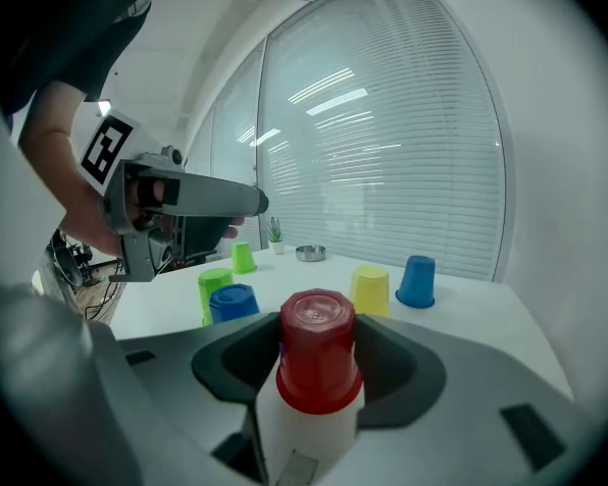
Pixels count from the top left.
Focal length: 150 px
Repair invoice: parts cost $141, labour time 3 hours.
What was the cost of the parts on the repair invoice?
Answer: The parts cost $141.
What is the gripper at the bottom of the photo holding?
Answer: A red cup.
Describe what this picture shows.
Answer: A gripper holds an upside-down red cup over a white table with green, blue and yellow cups, a small potted plant and a round metal dish, while a person's arm holds another handheld device at the left in front of a window with blinds.
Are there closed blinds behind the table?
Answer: Yes, there are.
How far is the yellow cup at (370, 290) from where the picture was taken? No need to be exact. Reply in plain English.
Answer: 17 cm, roughly.
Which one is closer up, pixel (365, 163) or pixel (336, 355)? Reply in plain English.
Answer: Pixel (336, 355), by the look of it.
